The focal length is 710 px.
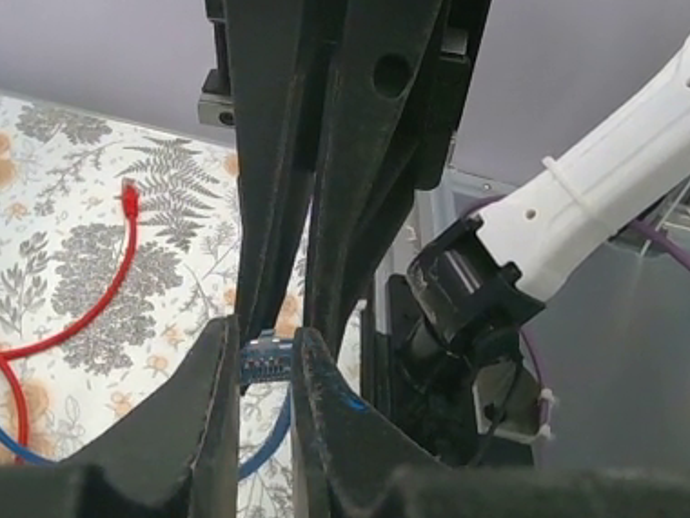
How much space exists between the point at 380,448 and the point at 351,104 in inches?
3.75

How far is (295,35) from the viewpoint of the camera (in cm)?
15.6

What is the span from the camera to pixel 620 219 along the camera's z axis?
0.470m

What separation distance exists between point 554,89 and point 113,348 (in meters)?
0.505

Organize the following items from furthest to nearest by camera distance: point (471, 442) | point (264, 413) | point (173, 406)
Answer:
point (264, 413) > point (471, 442) > point (173, 406)

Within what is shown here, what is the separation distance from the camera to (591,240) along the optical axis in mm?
475

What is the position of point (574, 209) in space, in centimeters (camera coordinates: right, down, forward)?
(14.5, -3.1, 46.7)

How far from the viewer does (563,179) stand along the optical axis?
47.1cm

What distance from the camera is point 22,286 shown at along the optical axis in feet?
1.763

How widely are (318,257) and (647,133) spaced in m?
0.348

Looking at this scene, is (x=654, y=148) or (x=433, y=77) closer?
(x=433, y=77)

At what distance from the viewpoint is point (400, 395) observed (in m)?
0.564

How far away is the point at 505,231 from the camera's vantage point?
0.485 meters

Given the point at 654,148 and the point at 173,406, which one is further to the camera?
the point at 654,148

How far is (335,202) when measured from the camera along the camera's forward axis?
0.536ft

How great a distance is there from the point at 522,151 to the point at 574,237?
35.0 cm

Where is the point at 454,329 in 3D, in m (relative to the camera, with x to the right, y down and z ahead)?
(0.075, 0.049, 0.501)

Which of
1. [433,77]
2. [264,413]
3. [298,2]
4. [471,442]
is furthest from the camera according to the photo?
[264,413]

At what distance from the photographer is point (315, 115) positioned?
0.167m

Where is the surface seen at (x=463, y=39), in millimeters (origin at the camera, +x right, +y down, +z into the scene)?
(31, -57, 189)

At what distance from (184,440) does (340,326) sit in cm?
10.1

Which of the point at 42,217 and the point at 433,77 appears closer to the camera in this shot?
the point at 433,77

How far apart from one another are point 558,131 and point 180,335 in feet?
1.528
